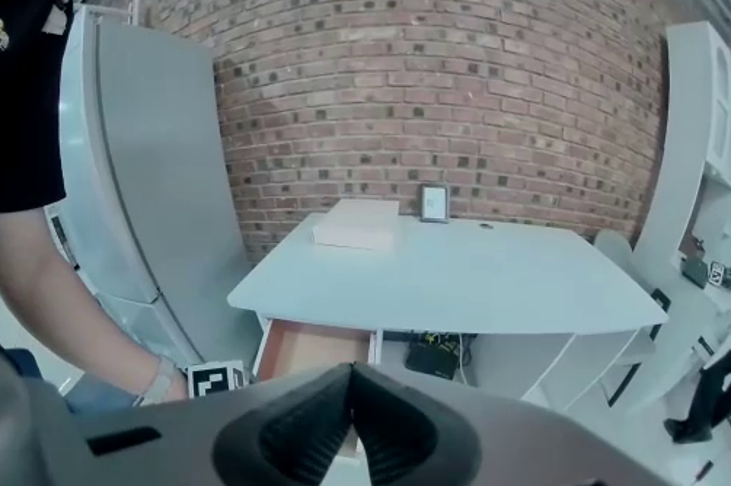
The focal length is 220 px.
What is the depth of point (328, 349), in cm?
61.7
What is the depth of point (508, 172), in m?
0.73
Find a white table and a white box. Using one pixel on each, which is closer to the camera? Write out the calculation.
White table: pixel (472, 283), depth ~ 48.8 cm
White box: pixel (357, 230), depth ~ 62.4 cm
Depths: 48.8 < 62.4
Closer: white table
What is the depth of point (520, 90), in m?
0.57
